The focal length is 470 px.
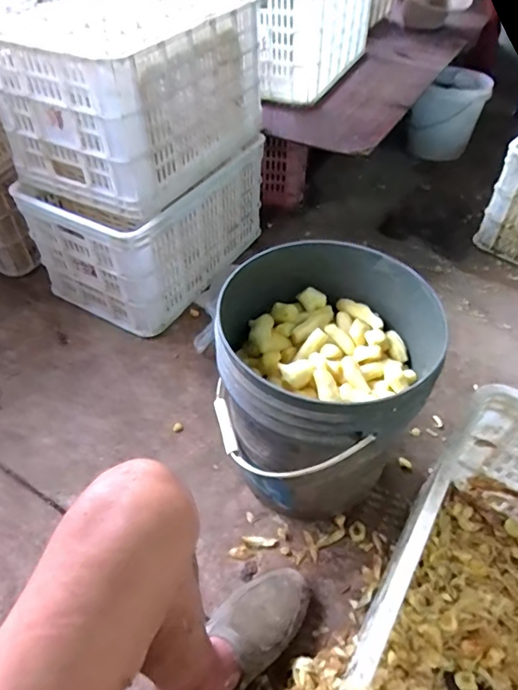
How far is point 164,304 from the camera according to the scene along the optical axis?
102.9 centimetres

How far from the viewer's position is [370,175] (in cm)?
168.3

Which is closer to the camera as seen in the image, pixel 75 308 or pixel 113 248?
pixel 113 248

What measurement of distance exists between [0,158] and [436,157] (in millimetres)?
1389

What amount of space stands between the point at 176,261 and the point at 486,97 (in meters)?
1.251

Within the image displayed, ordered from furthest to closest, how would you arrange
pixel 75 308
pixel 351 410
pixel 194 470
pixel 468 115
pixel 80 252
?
pixel 468 115 → pixel 75 308 → pixel 80 252 → pixel 194 470 → pixel 351 410

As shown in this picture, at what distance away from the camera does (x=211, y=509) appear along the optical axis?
831mm

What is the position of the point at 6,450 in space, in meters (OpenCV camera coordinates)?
(-0.489, 0.204, 0.909)

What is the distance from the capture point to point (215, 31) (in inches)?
35.45

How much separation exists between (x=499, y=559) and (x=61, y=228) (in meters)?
0.999

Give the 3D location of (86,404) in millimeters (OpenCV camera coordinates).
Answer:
(-364, 125, 987)

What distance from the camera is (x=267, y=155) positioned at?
1334 millimetres

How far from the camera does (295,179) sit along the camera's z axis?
138.9cm

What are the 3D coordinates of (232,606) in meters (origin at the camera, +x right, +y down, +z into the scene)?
(-0.038, 0.372, 0.675)

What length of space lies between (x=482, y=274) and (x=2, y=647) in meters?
1.299

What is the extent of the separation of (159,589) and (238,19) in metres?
1.057

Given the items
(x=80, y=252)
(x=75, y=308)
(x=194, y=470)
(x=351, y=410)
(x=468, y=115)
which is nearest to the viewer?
(x=351, y=410)

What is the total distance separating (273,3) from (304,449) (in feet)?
3.615

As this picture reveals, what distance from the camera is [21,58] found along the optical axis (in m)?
0.824

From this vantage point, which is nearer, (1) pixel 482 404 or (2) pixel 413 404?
(2) pixel 413 404

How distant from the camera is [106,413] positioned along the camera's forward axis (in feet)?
3.202

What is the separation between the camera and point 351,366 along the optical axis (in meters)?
0.677

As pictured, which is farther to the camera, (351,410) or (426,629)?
(426,629)
